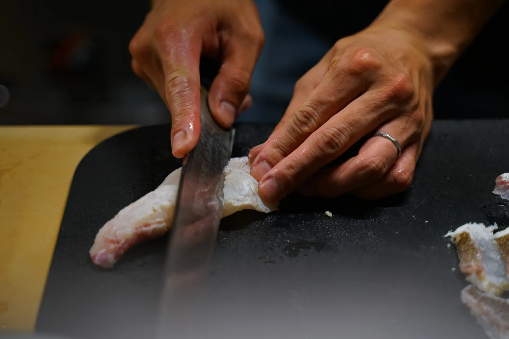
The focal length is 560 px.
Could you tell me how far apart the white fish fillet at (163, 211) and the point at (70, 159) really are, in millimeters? Roughly 134 millimetres in a straight line.
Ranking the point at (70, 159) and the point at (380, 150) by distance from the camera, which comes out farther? That's the point at (70, 159).
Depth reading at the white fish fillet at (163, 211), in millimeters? Its depth is about 373 millimetres.
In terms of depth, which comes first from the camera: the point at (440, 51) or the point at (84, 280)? The nearer one is the point at (84, 280).
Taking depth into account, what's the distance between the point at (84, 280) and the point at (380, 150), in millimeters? ~218 millimetres
